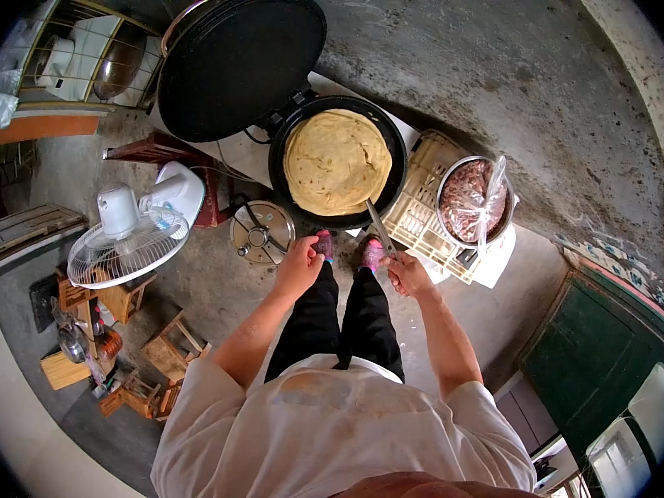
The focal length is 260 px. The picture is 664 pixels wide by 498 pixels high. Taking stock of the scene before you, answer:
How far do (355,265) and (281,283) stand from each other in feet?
2.608

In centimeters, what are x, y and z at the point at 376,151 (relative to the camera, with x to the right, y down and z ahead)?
(10.1, -21.9, 53.4)

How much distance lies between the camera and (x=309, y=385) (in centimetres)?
30.4

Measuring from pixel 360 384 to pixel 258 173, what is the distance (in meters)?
0.551

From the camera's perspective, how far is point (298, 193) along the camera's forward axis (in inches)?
23.00

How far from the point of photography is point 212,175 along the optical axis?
0.831 meters

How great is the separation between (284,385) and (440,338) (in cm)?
29.1

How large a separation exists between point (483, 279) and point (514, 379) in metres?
1.209

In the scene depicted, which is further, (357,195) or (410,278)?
(357,195)

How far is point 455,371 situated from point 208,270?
125.0cm

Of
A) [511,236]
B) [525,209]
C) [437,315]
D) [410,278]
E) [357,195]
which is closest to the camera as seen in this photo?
[437,315]

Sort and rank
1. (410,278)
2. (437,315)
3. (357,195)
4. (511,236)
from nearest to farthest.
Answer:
(437,315) → (410,278) → (357,195) → (511,236)

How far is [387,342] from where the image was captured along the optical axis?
708mm

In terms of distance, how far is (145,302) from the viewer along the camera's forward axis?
1.298 m

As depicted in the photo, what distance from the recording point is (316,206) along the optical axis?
591mm

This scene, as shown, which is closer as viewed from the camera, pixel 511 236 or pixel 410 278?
pixel 410 278

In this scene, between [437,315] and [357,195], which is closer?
[437,315]

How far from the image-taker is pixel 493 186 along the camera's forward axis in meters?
0.494

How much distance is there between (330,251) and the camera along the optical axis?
114.6cm

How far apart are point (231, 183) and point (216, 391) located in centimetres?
93.3

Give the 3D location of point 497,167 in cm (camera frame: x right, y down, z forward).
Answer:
(37.7, -18.7, 47.0)

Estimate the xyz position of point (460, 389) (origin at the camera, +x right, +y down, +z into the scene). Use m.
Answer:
(0.196, 0.214, 0.307)

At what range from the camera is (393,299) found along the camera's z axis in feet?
4.372
